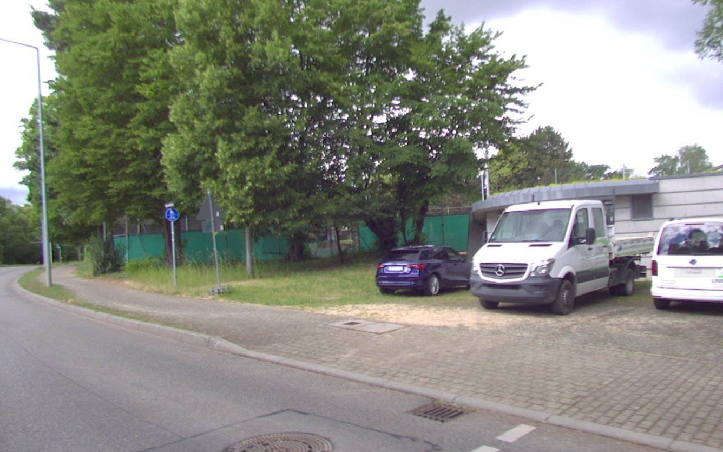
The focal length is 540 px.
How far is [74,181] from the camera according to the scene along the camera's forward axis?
2426 centimetres

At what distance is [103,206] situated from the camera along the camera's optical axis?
2410 cm

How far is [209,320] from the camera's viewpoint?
10932 mm

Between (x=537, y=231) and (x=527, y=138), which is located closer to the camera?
(x=537, y=231)

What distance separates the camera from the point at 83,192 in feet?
79.2

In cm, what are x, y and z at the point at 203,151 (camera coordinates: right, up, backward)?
(-529, 241, -1864)

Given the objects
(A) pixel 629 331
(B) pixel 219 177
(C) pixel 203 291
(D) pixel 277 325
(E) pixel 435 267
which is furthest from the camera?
(B) pixel 219 177

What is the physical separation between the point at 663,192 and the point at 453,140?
7307 millimetres

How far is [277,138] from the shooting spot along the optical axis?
19230 millimetres

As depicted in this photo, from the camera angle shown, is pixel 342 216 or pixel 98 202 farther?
pixel 98 202

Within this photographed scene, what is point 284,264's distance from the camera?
80.7ft

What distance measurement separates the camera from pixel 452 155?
20644 mm

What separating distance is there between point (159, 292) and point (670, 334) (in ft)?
49.5

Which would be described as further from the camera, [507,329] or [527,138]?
[527,138]

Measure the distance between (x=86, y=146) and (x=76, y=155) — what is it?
2.53 m

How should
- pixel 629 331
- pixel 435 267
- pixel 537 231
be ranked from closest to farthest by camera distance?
pixel 629 331
pixel 537 231
pixel 435 267

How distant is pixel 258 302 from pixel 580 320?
7.75 m

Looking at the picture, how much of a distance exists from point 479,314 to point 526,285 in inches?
47.6

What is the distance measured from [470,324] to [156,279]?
15196 mm

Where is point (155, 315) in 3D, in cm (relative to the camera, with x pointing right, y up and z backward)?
(-448, -192, -1200)

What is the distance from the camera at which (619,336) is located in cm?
802

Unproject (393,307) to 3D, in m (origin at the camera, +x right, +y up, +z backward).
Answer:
(0.73, -1.82, -12.33)

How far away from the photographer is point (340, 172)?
2196 centimetres
